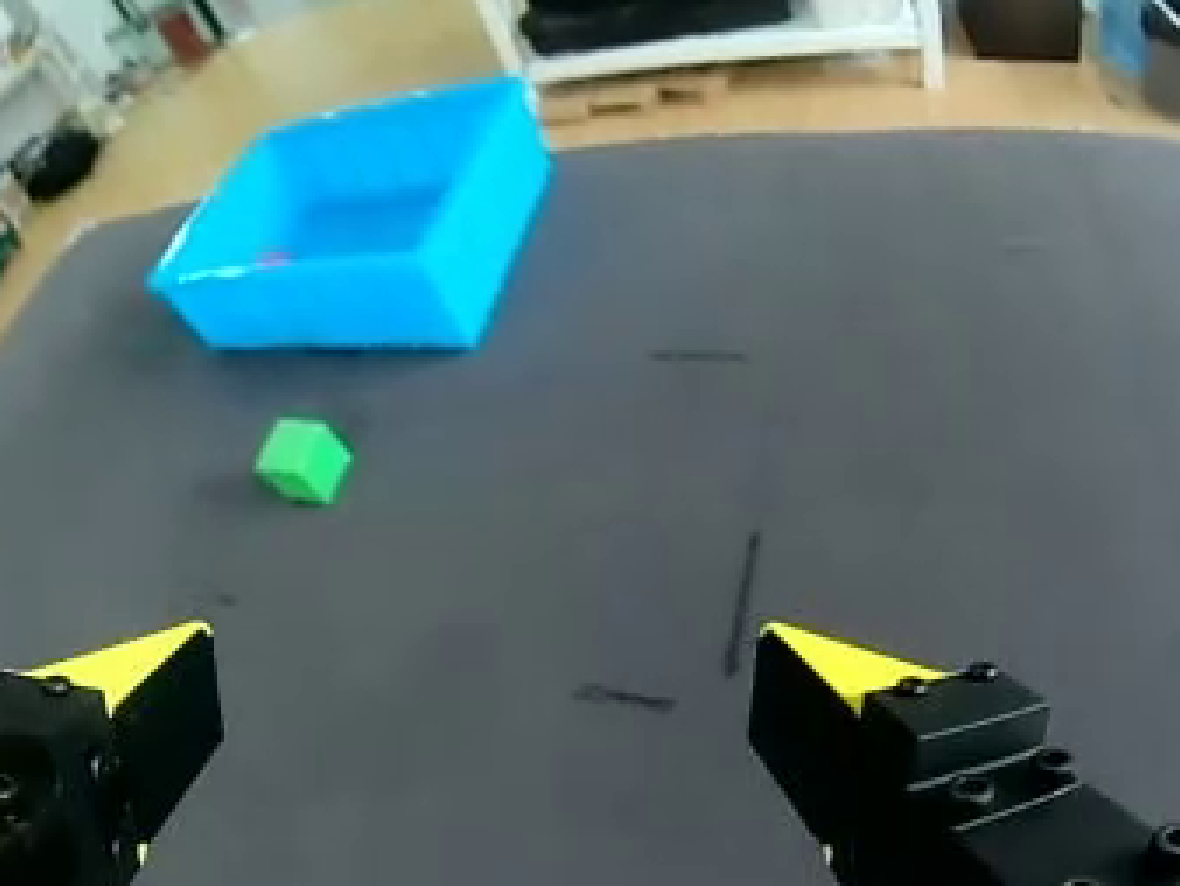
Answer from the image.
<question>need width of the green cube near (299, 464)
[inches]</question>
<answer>1.9</answer>
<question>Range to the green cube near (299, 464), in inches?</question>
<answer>13.9</answer>
